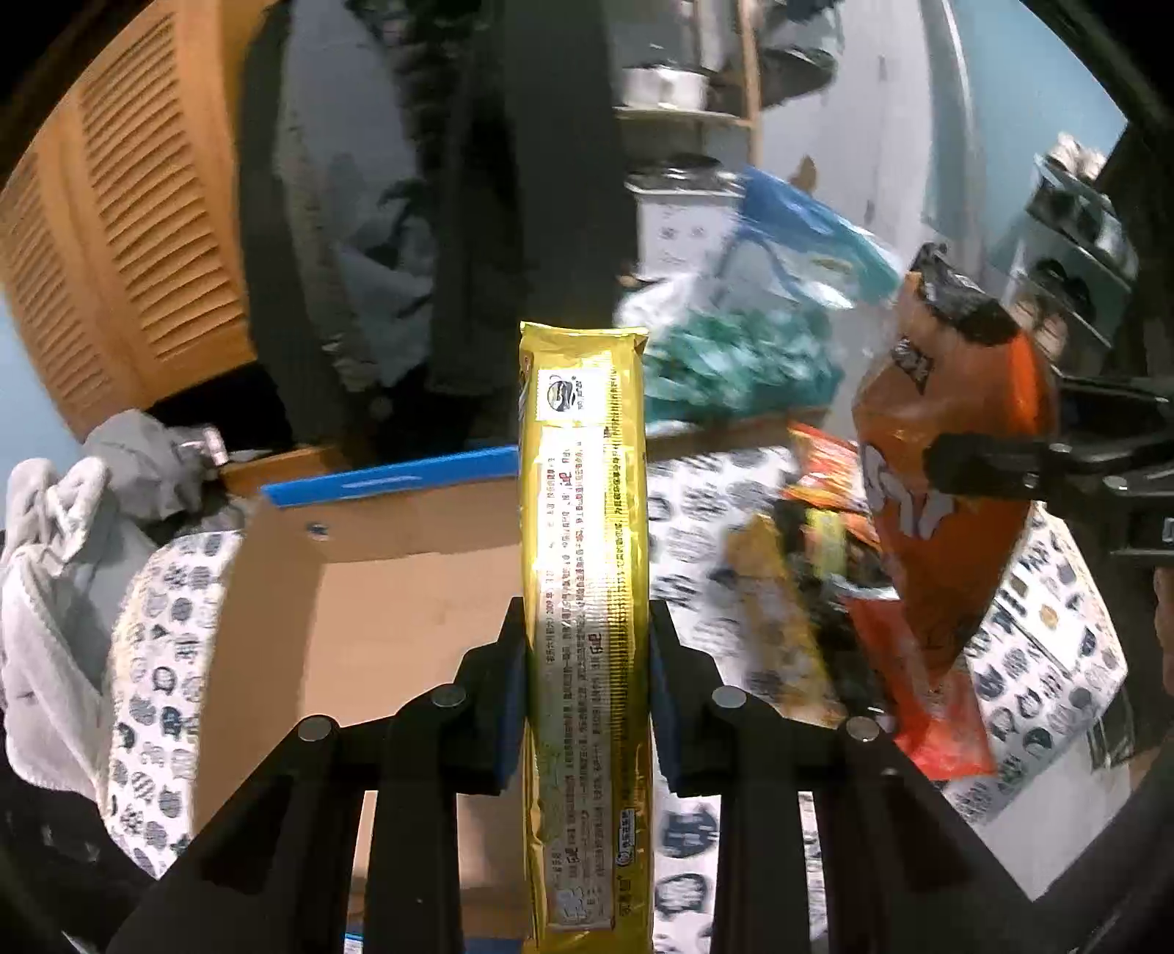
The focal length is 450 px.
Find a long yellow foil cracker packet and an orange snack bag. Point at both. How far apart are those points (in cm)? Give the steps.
Long yellow foil cracker packet: at (585, 508), depth ≈ 11.1 cm
Orange snack bag: at (963, 395), depth ≈ 9.2 cm
Offset across the image ≈ 11.3 cm
Depth offset = 11.1 − 9.2 = 1.9 cm
Distance = √(offset across the image² + depth offset²) = √(11.3² + 1.9²) = 11.5 cm
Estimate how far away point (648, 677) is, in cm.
10.0
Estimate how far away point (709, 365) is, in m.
0.471
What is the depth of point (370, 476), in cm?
30.1
